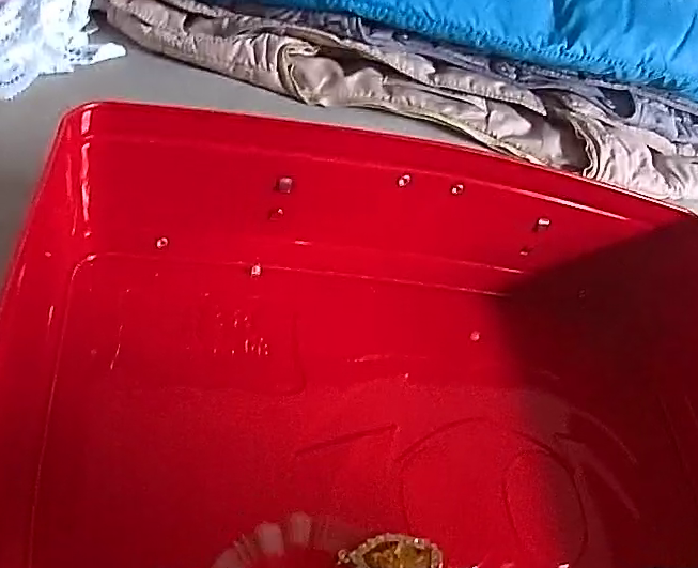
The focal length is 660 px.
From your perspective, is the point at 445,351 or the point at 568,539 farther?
the point at 445,351

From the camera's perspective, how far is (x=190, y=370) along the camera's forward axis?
0.690 feet

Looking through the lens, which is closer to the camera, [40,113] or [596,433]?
[596,433]

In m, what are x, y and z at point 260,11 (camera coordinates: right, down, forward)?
(-0.048, -0.161, 0.357)

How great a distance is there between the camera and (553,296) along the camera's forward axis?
0.283 meters

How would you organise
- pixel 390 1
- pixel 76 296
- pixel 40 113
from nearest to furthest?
pixel 76 296 < pixel 40 113 < pixel 390 1

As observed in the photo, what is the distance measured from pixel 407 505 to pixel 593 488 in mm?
77

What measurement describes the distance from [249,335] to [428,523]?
0.088m

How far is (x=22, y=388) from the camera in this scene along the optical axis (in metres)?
0.150

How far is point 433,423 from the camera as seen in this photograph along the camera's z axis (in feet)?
0.732

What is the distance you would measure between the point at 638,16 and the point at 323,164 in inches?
10.86

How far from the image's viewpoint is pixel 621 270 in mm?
273

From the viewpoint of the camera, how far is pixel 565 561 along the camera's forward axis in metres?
0.198

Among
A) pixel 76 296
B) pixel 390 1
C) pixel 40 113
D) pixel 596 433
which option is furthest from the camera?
pixel 390 1

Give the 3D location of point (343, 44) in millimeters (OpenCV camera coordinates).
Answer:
(-2, -135, 352)

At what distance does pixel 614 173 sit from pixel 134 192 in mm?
272

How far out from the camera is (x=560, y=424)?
0.240m

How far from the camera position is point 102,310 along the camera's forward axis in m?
0.217

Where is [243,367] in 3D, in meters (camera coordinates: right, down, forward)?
(-0.035, 0.028, 0.217)

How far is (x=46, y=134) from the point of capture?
0.279 meters

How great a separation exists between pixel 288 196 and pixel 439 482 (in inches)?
4.34

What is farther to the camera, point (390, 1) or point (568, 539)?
point (390, 1)

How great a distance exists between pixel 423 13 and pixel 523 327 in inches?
7.38
